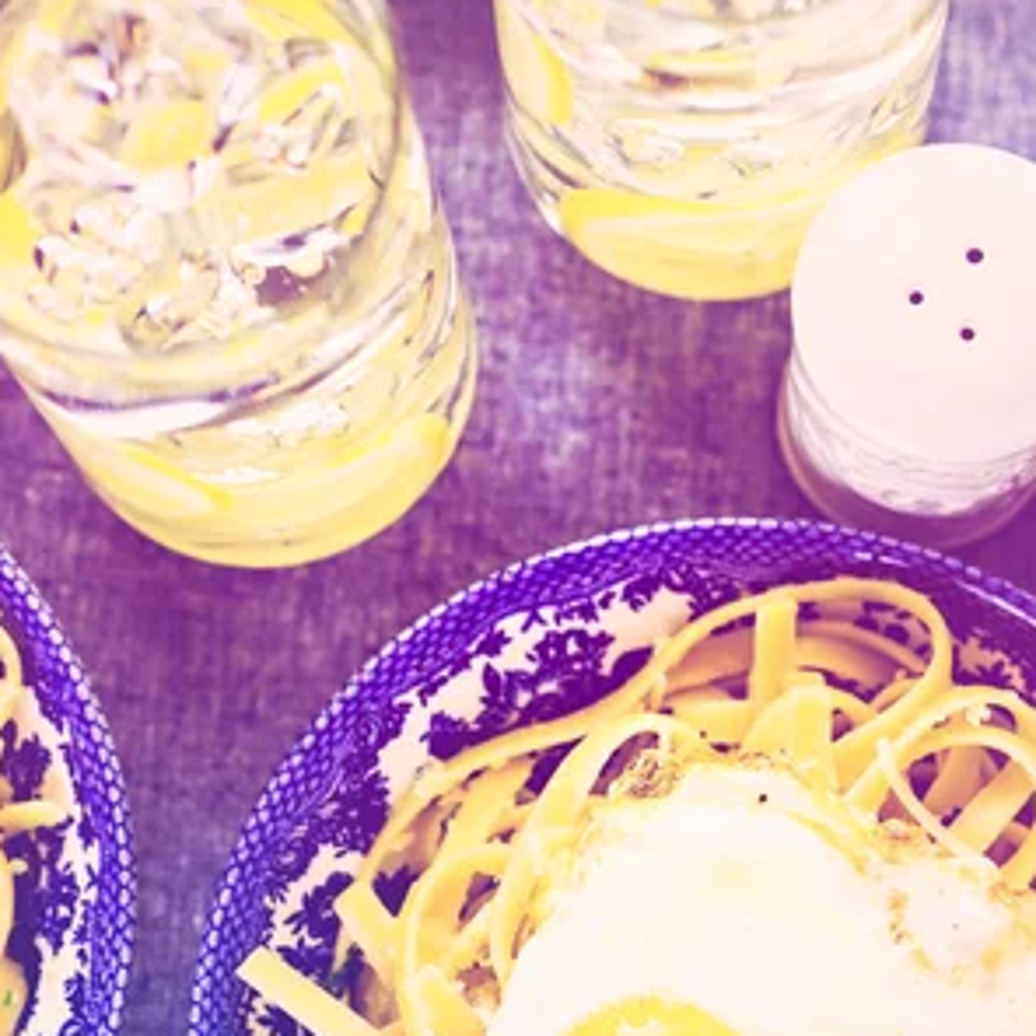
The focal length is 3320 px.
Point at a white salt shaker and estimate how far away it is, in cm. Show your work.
Pixel: (943, 341)
Edge pixels: (876, 526), (1009, 152)
Size in pixels = √((1009 − 876)² + (526 − 152)²) = 397 px
True size ≈ 6.2 cm
Depth = focal length × true size / size in pixels = 3320 × 6.2 / 397 = 51.8 cm
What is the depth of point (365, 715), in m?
0.539
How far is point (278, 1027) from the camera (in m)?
0.545
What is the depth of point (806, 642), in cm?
55.7
